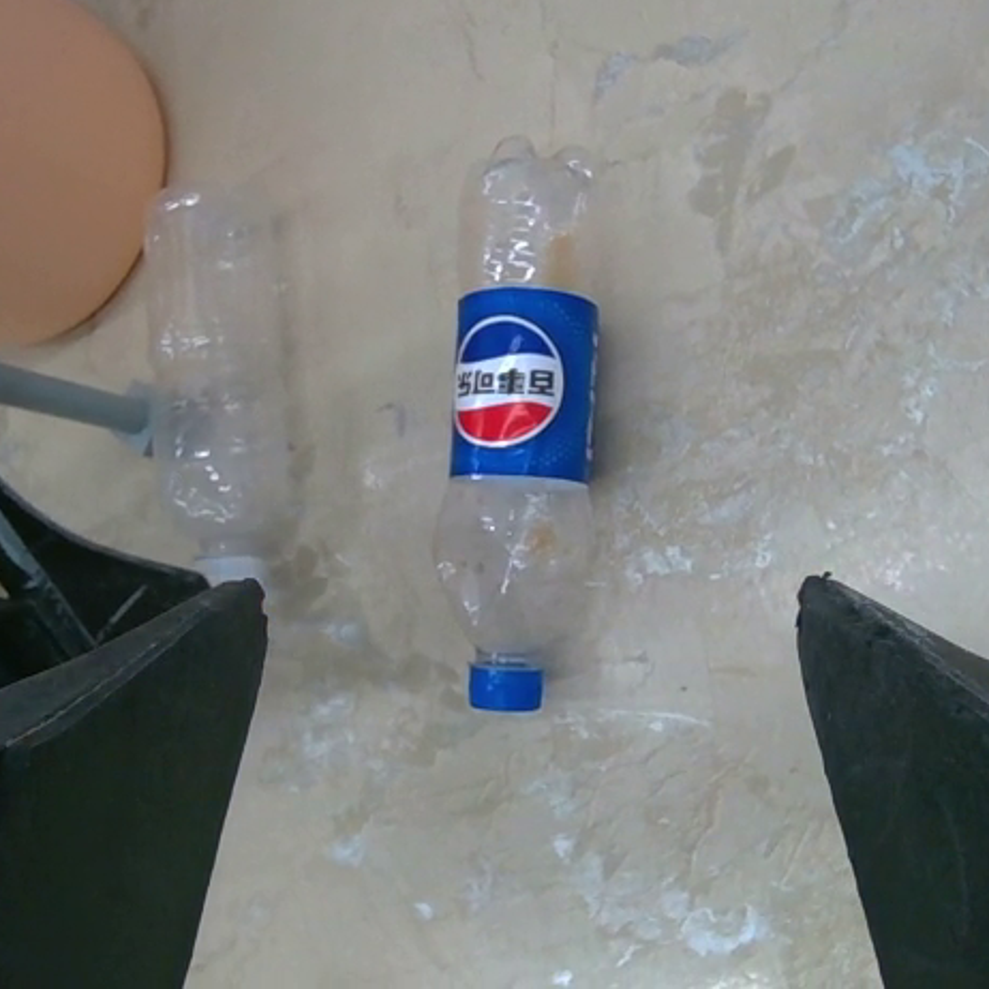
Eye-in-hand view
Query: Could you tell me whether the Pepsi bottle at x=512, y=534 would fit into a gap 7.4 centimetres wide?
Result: yes
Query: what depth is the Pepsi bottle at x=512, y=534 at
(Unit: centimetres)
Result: 36.8 centimetres
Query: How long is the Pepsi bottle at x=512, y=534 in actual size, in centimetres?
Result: 23.2 centimetres
